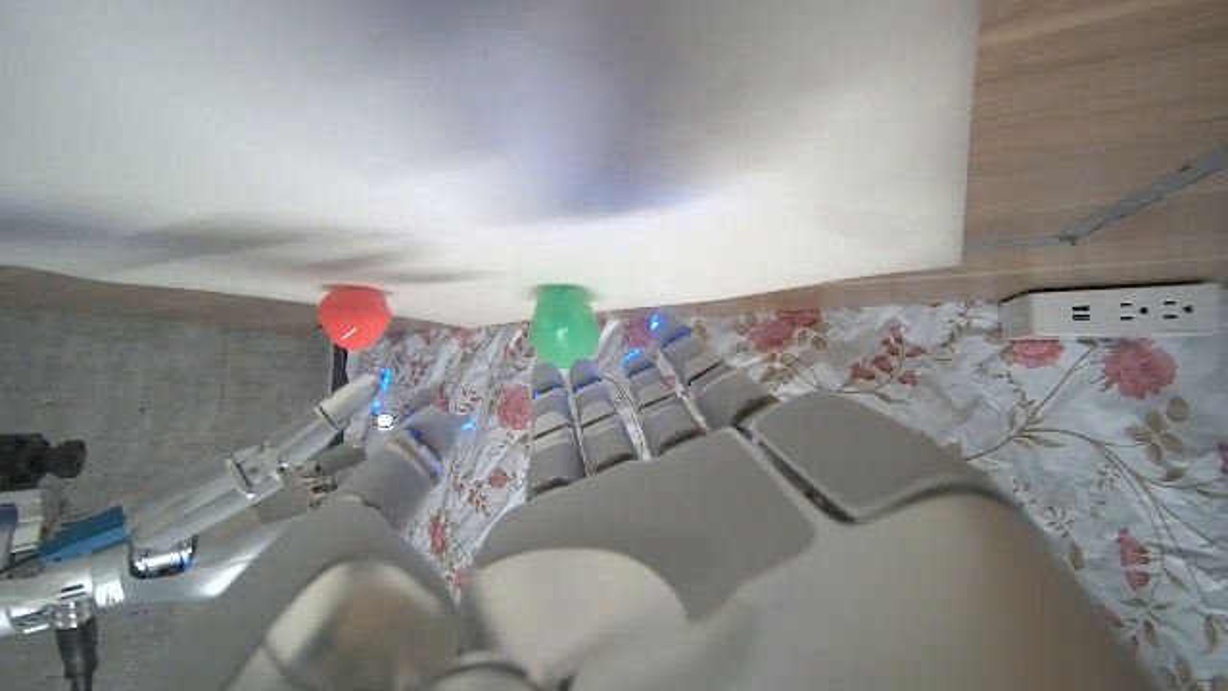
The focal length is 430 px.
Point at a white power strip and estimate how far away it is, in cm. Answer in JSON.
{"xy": [1098, 308], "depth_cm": 43.3}
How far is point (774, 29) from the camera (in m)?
0.11
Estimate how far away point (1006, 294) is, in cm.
48.7
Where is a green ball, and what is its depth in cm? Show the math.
Pixel: (565, 333)
Endpoints: (530, 327), (597, 327)
Size in pixels = 597 - 530 = 67 px
Physical size: about 6.4 cm
Depth = focal length * physical size / size in pixels = 430 * 6.4 / 67 = 41.1 cm
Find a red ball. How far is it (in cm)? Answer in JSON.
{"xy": [355, 315], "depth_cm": 40.6}
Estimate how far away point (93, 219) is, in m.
0.25
